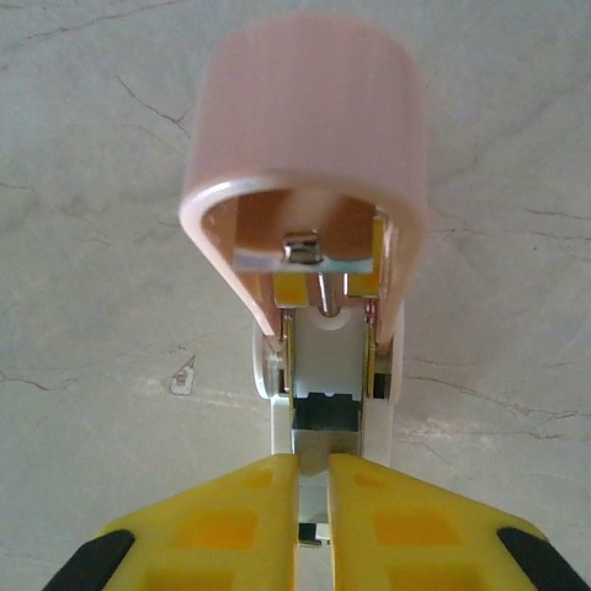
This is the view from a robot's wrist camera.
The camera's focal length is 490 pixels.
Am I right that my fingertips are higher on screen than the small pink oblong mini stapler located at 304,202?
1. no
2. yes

1. no

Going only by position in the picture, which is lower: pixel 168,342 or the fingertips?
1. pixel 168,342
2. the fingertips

2. the fingertips

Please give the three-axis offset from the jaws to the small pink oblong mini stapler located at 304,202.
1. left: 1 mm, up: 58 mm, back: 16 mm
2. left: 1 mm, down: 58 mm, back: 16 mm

1. left: 1 mm, up: 58 mm, back: 16 mm

